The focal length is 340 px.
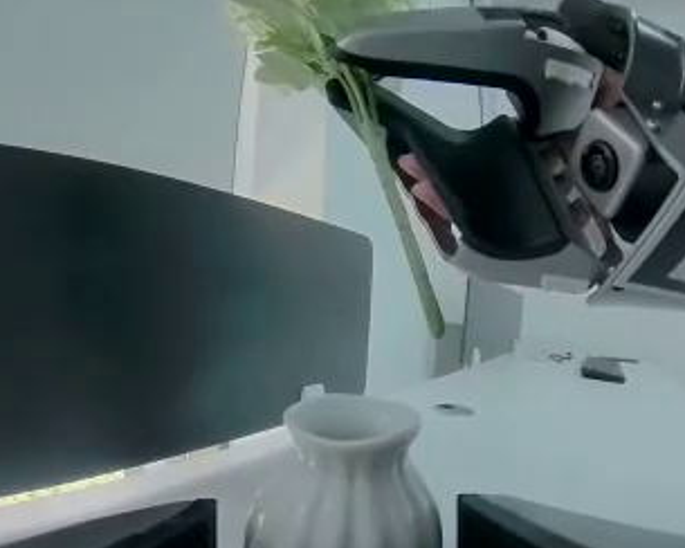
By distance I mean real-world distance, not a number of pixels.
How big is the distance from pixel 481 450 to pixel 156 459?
33.6cm

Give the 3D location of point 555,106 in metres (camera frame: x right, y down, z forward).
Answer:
(0.087, -0.072, 0.125)

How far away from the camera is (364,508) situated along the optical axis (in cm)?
6.6

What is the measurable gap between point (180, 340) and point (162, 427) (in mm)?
74

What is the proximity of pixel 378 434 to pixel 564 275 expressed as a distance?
10.1 centimetres

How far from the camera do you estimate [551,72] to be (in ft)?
0.385

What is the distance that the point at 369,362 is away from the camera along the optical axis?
2.098ft

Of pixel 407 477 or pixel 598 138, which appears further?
pixel 598 138

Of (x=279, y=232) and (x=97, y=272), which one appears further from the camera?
(x=279, y=232)

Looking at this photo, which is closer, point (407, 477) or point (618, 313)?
point (407, 477)

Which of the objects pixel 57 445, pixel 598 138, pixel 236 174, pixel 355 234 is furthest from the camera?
pixel 236 174

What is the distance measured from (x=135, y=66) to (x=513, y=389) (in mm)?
923

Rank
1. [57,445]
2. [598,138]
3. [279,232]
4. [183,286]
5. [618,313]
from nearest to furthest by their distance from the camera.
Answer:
[598,138]
[57,445]
[183,286]
[279,232]
[618,313]

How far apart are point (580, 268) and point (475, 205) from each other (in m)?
0.049

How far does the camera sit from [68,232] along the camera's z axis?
0.638ft

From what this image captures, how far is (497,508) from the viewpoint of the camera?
6.3 cm

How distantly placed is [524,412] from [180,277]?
530mm

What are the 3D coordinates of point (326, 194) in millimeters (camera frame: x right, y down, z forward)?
(-24, -124, 530)

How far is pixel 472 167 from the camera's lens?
0.136 metres

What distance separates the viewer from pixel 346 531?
63 mm

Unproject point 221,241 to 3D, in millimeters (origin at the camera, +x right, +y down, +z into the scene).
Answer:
(-106, -31, 292)

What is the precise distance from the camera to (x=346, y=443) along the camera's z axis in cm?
7.1

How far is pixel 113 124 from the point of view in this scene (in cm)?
45.5
